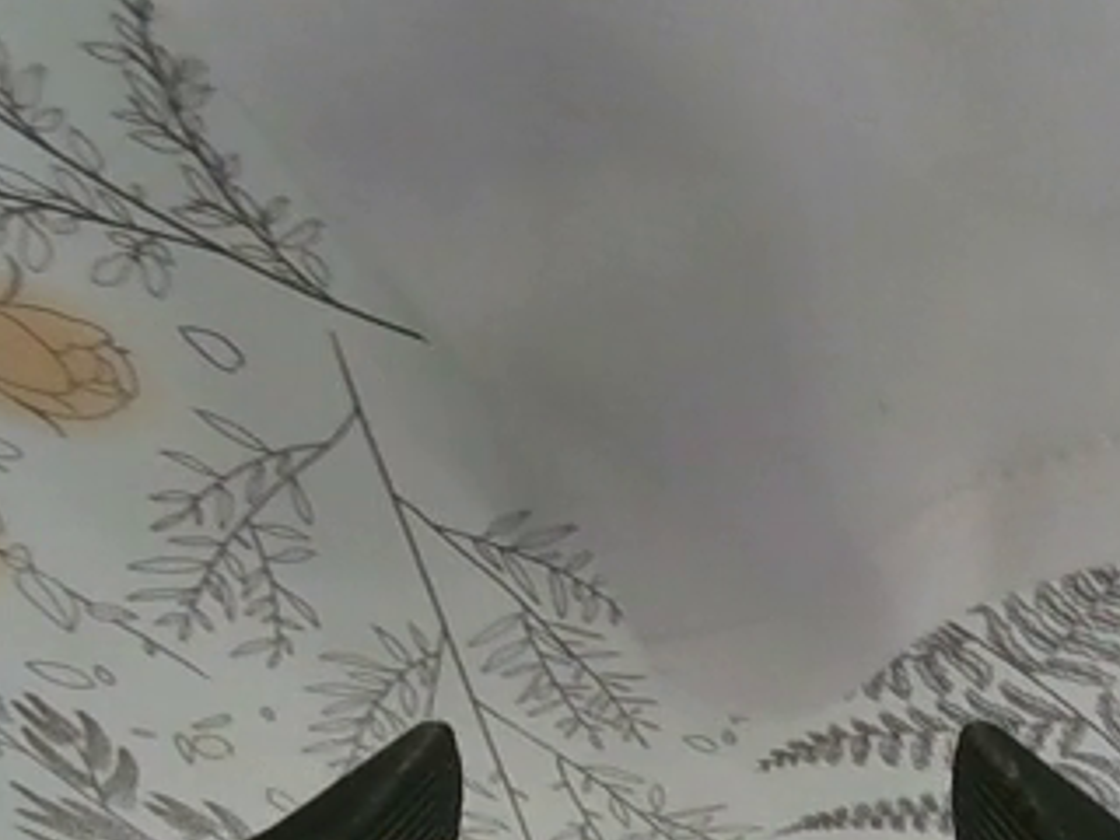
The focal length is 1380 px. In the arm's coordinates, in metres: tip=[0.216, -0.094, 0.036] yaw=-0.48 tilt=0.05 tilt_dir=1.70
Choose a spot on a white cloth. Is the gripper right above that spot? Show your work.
White cloth: pixel (950, 155)
Where the gripper would land: (711, 558)
Error right in the picture ≈ 0.021 m
Error up in the picture ≈ 0.056 m
Picture right, in the arm's axes = (cos(yaw), sin(yaw)) = (cos(-0.48), sin(-0.48)) = (0.887, -0.462)
Picture up, in the arm's axes = (-sin(yaw), cos(yaw)) = (0.462, 0.887)
Move = error right * picture right + error up * picture up = 0.021 * (0.887, -0.462) + 0.056 * (0.462, 0.887) = (0.044, 0.040) m
New position = tip + move = (0.216, -0.094) + (0.044, 0.040) = (0.260, -0.054) m
Length of the move = sqrt(0.044^2 + 0.040^2) = 0.059 m
Lined up (within 0.02 m)? 0.059 >= 0.02, so no
